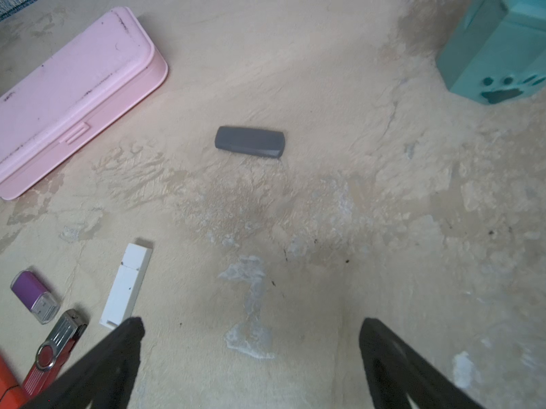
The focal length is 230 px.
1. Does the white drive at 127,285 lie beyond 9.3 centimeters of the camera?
Yes.
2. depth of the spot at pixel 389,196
15.8 centimeters.
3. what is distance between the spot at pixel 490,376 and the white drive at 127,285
22.0 centimeters.
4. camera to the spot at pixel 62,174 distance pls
20.4 centimeters.
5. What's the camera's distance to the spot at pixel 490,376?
12.8 centimeters.
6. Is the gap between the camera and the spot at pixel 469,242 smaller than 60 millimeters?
No.
